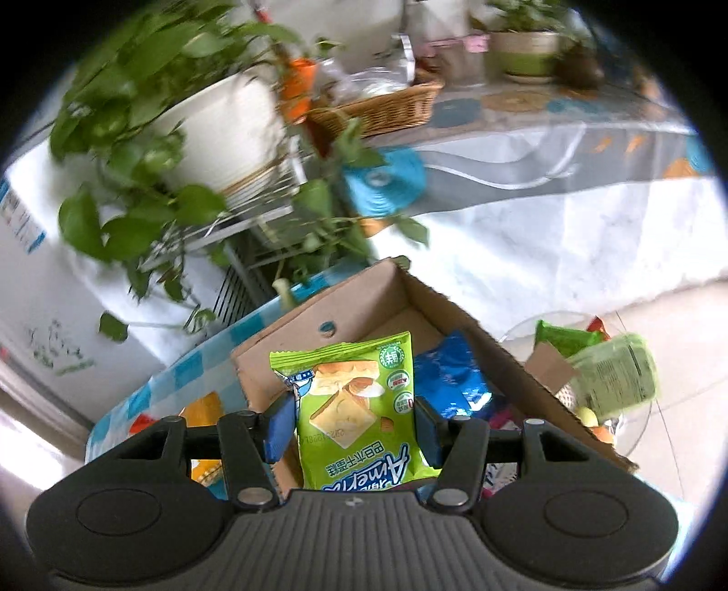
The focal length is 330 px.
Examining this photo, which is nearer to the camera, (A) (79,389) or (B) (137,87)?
(B) (137,87)

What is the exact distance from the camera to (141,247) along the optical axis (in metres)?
0.294

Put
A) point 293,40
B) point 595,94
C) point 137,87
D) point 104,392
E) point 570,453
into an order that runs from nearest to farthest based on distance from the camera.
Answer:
point 570,453, point 137,87, point 293,40, point 595,94, point 104,392

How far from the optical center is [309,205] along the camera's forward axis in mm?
327

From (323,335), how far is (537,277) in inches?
15.17

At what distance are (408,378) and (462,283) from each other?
0.413 meters

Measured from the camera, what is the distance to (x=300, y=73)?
1.167ft

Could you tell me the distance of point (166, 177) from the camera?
11.85 inches

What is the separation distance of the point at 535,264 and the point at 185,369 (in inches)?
22.63

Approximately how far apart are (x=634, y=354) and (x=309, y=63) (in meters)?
0.592

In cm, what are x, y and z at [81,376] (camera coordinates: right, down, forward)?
(-54.8, 13.2, 50.9)

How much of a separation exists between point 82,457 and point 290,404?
1.114 m

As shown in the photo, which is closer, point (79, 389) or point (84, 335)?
point (84, 335)

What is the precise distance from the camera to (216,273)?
667 millimetres

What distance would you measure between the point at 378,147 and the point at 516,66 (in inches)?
14.75

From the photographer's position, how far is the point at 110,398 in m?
0.567

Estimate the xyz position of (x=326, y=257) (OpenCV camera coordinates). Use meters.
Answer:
(-0.032, -0.063, 0.394)

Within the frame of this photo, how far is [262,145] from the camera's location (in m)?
0.356

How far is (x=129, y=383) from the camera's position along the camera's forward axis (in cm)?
51.4

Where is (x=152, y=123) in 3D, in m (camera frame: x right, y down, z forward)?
(-0.205, -0.191, 0.260)

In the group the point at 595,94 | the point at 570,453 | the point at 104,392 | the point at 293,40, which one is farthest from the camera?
the point at 104,392

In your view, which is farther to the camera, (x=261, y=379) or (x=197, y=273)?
(x=197, y=273)

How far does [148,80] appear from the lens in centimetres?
22.4
